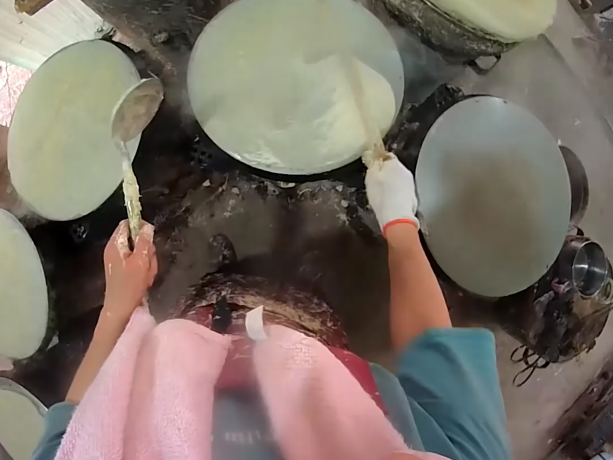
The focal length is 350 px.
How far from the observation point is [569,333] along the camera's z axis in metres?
0.748

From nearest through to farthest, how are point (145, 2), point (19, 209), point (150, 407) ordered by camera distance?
point (150, 407) → point (19, 209) → point (145, 2)

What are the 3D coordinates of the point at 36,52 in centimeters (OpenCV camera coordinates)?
(-89.0, -63.6, 80.5)

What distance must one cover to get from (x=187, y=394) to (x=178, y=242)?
1.156 meters

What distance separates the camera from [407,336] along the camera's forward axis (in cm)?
42.9

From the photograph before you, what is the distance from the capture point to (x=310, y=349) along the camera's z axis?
0.249 metres

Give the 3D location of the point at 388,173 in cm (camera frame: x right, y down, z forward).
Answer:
(12.4, -8.7, 51.7)

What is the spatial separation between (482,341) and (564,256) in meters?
0.501

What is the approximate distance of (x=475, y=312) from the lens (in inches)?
47.55

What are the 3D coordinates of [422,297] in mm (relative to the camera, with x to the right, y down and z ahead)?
(157, 88, 446)

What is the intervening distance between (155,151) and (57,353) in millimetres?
702

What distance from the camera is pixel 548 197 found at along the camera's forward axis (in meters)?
0.606

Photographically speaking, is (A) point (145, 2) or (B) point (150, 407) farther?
(A) point (145, 2)

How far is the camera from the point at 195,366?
0.821 feet

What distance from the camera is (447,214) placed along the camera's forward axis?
60.6cm

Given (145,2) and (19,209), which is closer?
(19,209)

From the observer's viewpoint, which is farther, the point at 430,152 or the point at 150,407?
the point at 430,152

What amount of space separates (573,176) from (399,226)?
93.2 centimetres

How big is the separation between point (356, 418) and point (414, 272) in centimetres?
29.3

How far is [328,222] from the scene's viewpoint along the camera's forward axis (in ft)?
4.376

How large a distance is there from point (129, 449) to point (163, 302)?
1270mm

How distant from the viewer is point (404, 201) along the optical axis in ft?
1.672

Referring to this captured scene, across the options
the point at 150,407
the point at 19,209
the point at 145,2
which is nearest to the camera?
the point at 150,407
